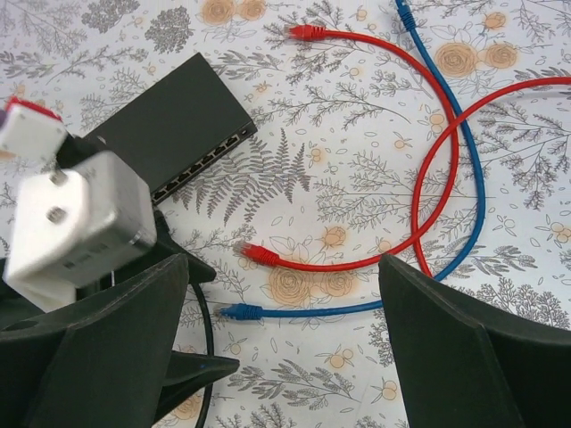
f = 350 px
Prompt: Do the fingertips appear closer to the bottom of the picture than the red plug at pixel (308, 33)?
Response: Yes.

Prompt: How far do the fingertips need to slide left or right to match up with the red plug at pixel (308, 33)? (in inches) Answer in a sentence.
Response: Relative to the jaws, the side-to-side position of the red plug at pixel (308, 33) is 0.9 in to the right.

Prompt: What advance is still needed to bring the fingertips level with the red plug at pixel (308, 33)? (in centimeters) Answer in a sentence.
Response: The gripper's remaining advance to be level with the red plug at pixel (308, 33) is 29.2 cm.

